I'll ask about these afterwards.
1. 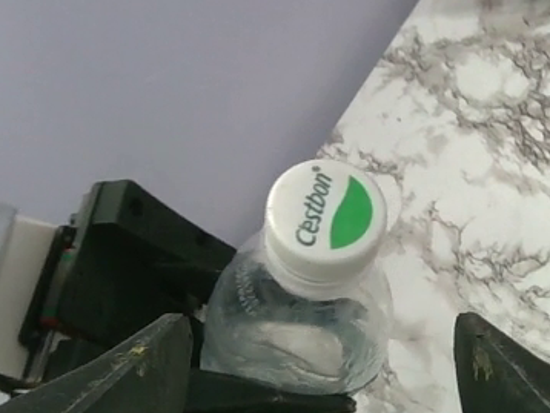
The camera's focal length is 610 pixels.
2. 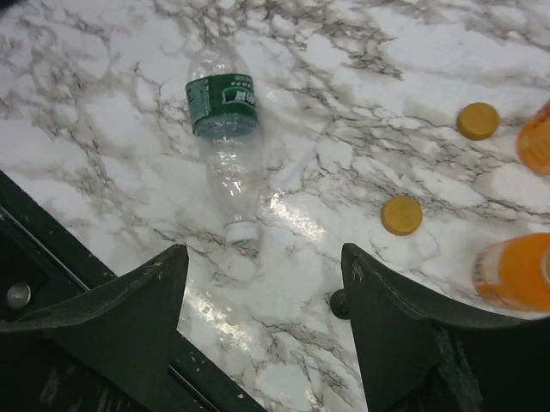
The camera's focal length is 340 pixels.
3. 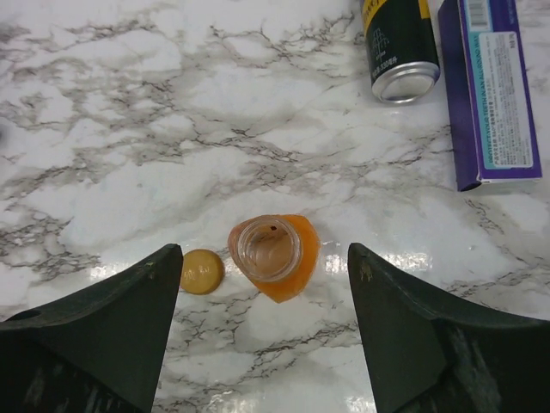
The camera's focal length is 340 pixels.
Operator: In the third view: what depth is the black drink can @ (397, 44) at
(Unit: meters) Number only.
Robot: 0.274
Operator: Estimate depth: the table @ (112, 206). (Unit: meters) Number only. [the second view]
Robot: 0.400
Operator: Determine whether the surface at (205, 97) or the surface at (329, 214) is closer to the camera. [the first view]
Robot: surface at (329, 214)
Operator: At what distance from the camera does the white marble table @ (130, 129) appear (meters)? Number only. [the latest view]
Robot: 0.336
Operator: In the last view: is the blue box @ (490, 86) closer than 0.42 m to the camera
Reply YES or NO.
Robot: YES
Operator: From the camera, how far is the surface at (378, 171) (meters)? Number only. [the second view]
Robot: 0.366
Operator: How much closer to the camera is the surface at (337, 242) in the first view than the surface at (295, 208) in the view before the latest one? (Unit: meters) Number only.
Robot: 0.215
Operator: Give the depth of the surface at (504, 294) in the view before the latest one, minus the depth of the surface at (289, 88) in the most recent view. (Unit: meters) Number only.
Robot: -0.057
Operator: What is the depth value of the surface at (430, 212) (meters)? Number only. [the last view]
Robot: 0.298
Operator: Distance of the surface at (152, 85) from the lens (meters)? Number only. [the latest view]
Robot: 0.344
